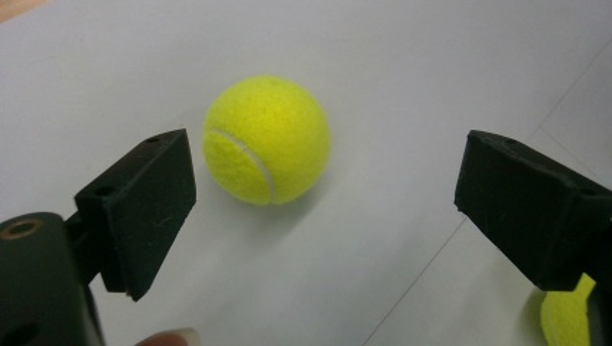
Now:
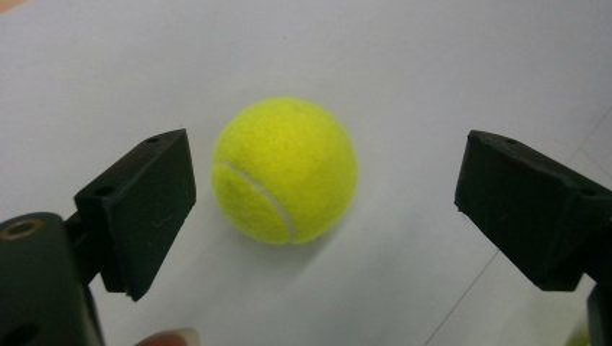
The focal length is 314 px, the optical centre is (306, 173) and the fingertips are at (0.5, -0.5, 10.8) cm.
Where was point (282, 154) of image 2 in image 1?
[261, 117]
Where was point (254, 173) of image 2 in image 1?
[238, 134]
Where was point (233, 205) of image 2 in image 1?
[220, 164]
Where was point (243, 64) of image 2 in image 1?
[231, 56]
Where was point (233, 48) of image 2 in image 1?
[222, 42]
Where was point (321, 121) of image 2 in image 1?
[295, 93]
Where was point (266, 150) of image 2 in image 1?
[247, 115]
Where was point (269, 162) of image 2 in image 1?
[250, 124]
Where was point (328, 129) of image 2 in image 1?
[301, 98]
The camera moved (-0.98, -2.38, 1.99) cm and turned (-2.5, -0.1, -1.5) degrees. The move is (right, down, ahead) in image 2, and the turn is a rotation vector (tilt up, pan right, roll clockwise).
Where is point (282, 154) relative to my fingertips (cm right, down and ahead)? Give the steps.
Match in image 1: (261, 117)
Lens distortion: small
Corrected for the turn = (261, 117) rotated by (2.5, 0.1, 1.5) degrees = (263, 102)
Disparity in y = 102 − 154 = -52 px
Pixels from centre = 102 − 173 = -71 px
Depth = (focal length × move down − pixels from centre × move ahead) / disparity = (314 × (-2.38) − (-71) × 1.99) / (-52) = (-747.32 − (-141.29)) / (-52) = -606.03 / (-52) = 11.7 cm
Right of the camera = (x − centre x) × depth / focal length = (282 − 306) × 11.7 / 314 = -0.9 cm
Down from the camera = (y − centre y) × depth / focal length = (154 − 173) × 11.7 / 314 = -0.7 cm
Offset = (right, down, depth) − fingertips = (-0.9, -0.7, 11.7) − (0.5, -0.5, 10.8) = (-1.4, -0.2, 0.9) cm
Between the fingers? maybe
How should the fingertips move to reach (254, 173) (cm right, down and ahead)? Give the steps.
Match in image 1: (238, 134)
Lens distortion: small
Corrected for the turn = (238, 134) rotated by (2.5, 0.1, 1.5) degrees = (239, 118)
Disparity in y = 118 − 173 = -55 px
Pixels from centre = 118 − 173 = -55 px
Depth = (focal length × move down − pixels from centre × move ahead) / disparity = (314 × (-2.38) − (-55) × 1.99) / (-55) = (-747.32 − (-109.45)) / (-55) = -637.87 / (-55) = 11.6 cm
Right of the camera = (x − centre x) × depth / focal length = (254 − 306) × 11.6 / 314 = -1.9 cm
Down from the camera = (y − centre y) × depth / focal length = (173 − 173) × 11.6 / 314 = 0.0 cm
Offset = (right, down, depth) − fingertips = (-1.9, 0.0, 11.6) − (0.5, -0.5, 10.8) = (-2.4, 0.5, 0.8) cm
Between the fingers? maybe
